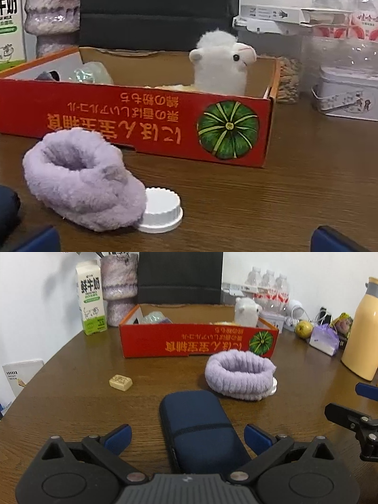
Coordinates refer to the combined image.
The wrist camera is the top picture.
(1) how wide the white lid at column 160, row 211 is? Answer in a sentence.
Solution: The white lid at column 160, row 211 is approximately 2.8 cm in width.
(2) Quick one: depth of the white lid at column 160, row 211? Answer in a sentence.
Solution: The estimated depth of the white lid at column 160, row 211 from the camera is 26.6 cm.
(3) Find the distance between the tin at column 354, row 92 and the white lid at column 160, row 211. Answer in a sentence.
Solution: The direct distance between the tin at column 354, row 92 and the white lid at column 160, row 211 works out to 37.1 cm.
